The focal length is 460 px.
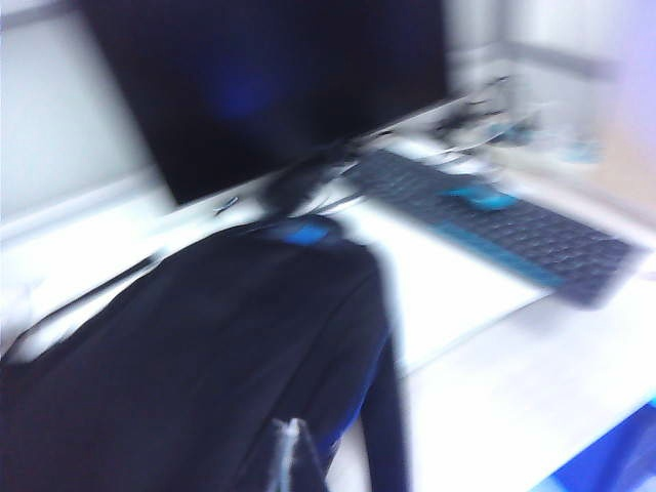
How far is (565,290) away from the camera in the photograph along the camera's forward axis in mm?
551

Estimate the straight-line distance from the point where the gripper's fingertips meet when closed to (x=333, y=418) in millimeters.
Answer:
338

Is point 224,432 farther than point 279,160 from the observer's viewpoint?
No

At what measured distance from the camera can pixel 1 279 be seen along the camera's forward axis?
27.22 inches

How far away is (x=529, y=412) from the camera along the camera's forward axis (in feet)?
1.710

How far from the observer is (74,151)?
66.9 centimetres

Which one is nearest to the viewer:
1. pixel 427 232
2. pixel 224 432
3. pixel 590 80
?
pixel 224 432

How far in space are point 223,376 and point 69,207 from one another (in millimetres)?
422

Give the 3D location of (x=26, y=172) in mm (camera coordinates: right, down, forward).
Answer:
(-435, -105, 654)

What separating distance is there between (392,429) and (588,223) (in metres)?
0.384

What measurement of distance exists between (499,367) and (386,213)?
0.926 ft

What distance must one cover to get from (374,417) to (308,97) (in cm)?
44.7

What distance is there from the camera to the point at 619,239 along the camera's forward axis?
601mm

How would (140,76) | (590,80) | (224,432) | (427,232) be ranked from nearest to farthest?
1. (224,432)
2. (140,76)
3. (427,232)
4. (590,80)

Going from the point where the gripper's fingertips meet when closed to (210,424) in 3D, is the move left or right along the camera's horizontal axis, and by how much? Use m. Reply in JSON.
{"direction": "left", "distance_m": 0.101}

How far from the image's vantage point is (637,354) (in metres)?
0.561

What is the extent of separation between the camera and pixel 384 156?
805mm

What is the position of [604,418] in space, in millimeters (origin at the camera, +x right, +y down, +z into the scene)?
(290, 186, 507)

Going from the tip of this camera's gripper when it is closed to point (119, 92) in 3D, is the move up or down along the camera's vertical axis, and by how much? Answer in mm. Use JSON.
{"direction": "up", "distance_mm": 223}

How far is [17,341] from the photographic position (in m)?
0.611

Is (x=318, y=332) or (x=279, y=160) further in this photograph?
(x=279, y=160)

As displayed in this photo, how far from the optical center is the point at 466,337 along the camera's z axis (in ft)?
1.983

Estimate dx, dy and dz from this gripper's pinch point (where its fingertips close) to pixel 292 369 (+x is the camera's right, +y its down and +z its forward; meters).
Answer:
(-0.032, 0.077, 0.343)

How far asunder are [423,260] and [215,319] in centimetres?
29.4

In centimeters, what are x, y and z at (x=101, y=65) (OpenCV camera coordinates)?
(-26.9, -20.9, 53.6)

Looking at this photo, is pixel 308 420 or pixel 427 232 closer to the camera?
pixel 308 420

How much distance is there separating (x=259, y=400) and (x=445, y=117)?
73.1 cm
